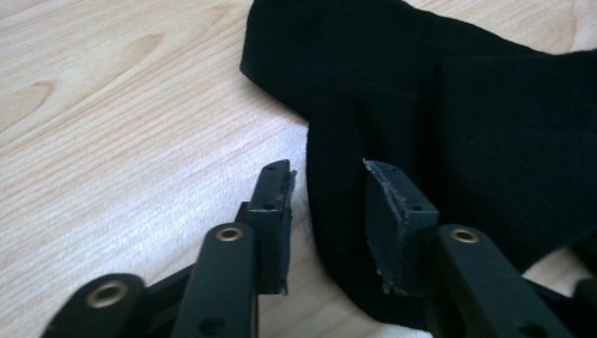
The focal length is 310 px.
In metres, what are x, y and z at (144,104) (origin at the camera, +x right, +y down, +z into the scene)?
(-0.065, -0.027, 0.128)

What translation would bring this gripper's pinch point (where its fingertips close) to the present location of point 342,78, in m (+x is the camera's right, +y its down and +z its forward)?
(0.007, -0.042, 0.004)

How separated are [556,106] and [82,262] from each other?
0.16m

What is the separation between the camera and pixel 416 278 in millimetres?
73

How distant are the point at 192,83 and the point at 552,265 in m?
0.15

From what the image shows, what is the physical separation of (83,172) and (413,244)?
118 millimetres

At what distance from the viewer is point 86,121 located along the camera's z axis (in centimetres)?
12.3

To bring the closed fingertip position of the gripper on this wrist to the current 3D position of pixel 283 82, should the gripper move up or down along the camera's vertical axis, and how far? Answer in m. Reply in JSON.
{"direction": "up", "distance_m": 0.040}

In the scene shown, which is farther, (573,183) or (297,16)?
(297,16)

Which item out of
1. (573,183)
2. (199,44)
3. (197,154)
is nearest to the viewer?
(573,183)

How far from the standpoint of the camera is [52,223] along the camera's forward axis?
0.11 meters

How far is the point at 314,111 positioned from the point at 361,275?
5.6 centimetres

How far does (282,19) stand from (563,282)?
5.52 inches

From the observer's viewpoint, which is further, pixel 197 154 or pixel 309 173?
pixel 197 154

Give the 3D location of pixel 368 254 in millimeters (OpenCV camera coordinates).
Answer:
(20, 25, 90)

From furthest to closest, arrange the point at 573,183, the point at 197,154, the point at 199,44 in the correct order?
the point at 199,44 > the point at 197,154 > the point at 573,183

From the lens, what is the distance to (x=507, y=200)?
0.281ft

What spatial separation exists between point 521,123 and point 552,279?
0.05 meters

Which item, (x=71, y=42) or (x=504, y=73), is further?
(x=71, y=42)

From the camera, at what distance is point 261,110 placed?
0.420 ft

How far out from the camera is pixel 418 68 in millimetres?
123

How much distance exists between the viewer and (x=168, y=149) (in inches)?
4.72

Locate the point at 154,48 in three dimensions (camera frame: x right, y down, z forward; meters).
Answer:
(-0.066, -0.055, 0.139)

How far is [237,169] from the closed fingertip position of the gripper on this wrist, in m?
0.03

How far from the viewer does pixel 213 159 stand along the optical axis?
0.12 meters

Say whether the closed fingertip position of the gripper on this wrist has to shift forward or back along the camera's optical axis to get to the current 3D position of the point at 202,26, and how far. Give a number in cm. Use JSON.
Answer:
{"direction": "forward", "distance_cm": 3.2}

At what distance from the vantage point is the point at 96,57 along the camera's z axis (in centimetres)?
13.6
